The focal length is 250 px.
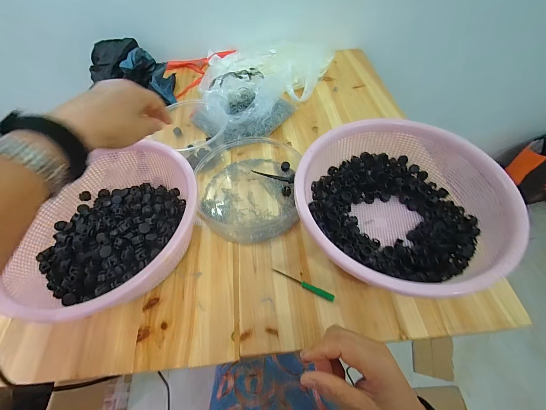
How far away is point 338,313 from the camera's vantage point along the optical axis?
0.346 metres

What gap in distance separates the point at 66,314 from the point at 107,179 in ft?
1.044

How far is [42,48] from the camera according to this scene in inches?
29.69

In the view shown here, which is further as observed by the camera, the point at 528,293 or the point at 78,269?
the point at 528,293

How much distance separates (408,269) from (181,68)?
78.4 cm

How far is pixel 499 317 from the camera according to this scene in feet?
1.109

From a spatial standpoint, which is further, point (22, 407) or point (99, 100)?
point (22, 407)

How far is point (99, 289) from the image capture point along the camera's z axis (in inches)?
13.31

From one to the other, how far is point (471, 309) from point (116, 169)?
2.178 feet

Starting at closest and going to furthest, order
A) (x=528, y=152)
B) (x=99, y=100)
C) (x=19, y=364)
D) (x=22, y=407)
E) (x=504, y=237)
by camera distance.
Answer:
(x=99, y=100), (x=504, y=237), (x=19, y=364), (x=22, y=407), (x=528, y=152)

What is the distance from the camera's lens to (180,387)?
981 millimetres

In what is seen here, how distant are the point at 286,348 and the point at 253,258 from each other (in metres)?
0.135

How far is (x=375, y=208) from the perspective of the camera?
442 millimetres

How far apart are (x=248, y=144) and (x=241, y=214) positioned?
181 mm

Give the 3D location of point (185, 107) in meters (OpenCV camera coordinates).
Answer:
(-0.222, -0.249, 0.648)

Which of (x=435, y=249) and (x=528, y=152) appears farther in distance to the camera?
(x=528, y=152)

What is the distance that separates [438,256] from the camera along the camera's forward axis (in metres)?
0.345

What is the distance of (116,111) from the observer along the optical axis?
25.0 centimetres

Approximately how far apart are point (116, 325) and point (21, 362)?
12.7cm

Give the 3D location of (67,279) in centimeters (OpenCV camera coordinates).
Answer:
(-28.8, 10.4, 35.8)

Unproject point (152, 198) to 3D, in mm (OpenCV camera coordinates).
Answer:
(-209, -12, 443)

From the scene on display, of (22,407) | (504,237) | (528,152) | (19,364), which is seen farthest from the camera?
(528,152)

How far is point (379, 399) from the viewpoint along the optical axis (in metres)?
0.225
